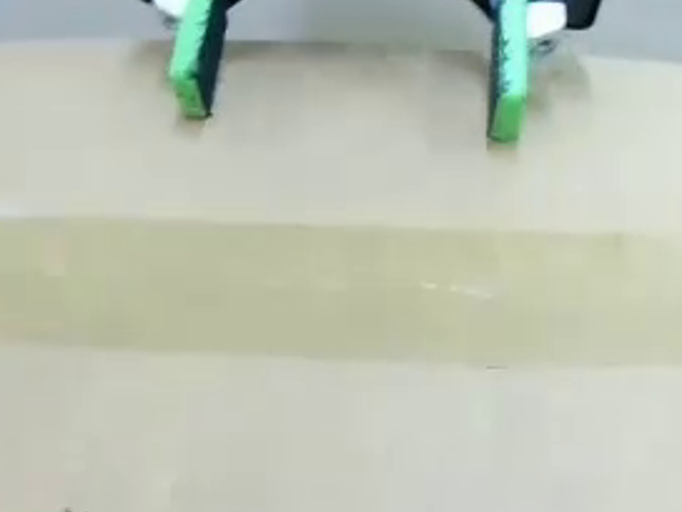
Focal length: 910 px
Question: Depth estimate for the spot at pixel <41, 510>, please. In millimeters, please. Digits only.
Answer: 166

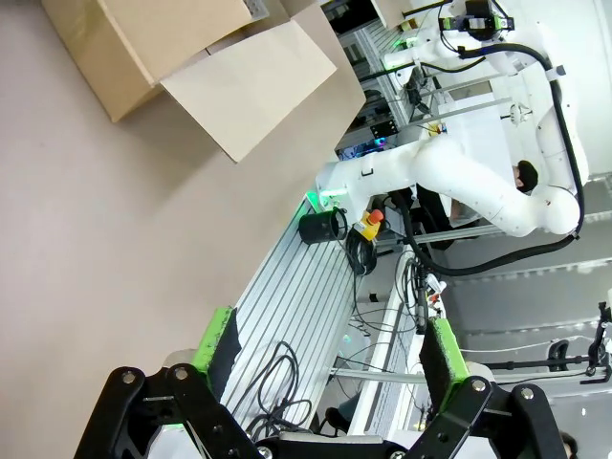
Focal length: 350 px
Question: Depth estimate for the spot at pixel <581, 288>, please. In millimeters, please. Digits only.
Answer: 1813

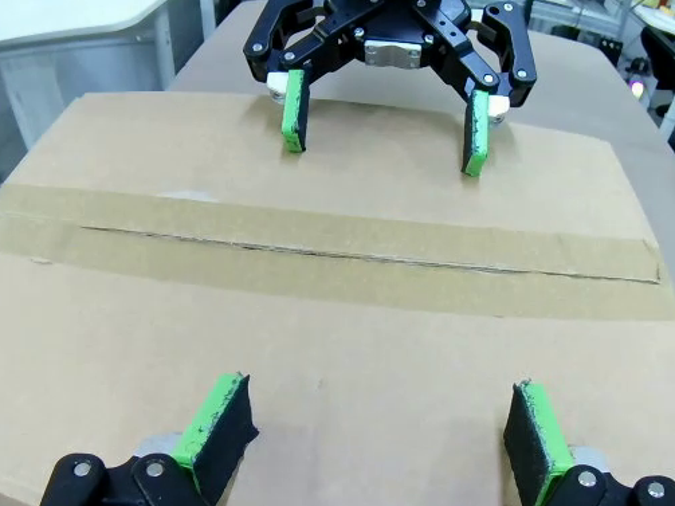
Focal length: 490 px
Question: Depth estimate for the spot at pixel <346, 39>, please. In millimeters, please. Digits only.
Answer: 249

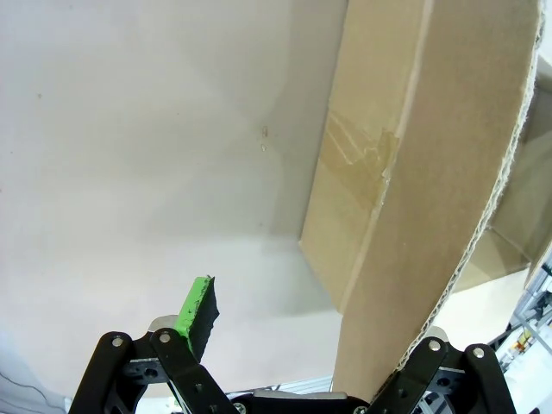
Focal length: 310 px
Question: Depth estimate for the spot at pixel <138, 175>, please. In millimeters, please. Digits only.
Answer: 243

